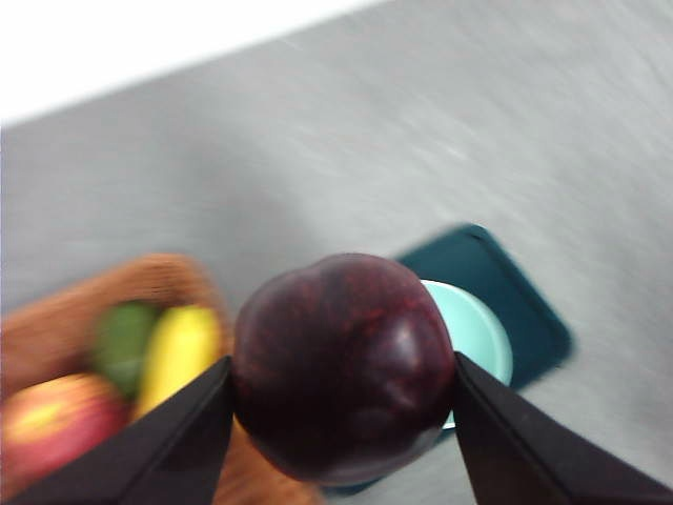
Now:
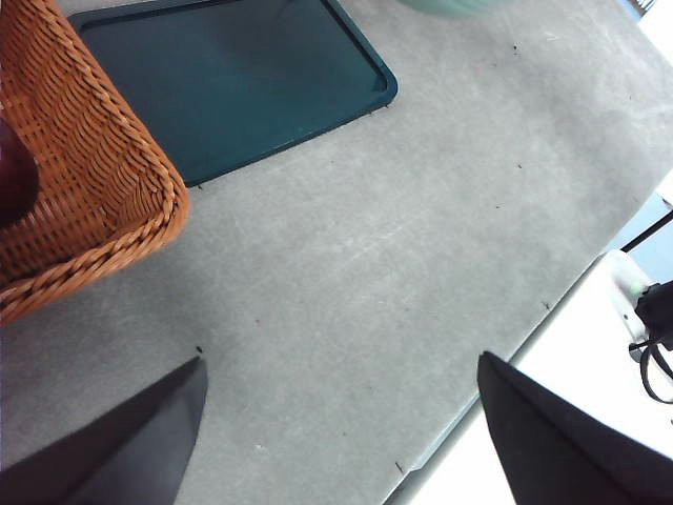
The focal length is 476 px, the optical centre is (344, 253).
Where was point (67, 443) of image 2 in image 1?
on the gripper
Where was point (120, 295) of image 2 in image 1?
out of view
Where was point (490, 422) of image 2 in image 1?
on the gripper
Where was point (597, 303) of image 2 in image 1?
out of view
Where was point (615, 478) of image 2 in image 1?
on the gripper
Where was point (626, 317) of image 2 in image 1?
out of view
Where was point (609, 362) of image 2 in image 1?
out of view
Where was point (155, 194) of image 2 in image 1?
out of view
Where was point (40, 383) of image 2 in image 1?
out of view
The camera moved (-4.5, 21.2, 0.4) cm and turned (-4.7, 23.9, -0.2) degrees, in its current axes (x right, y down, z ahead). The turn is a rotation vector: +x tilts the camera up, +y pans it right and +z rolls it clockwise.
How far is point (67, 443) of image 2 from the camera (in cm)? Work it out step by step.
In image 1: it moves with the camera, so can't triangulate
Estimated depth ≈ 8.2 cm
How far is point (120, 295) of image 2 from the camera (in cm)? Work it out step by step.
In image 1: out of view, so can't triangulate
Estimated depth ≈ 30.4 cm
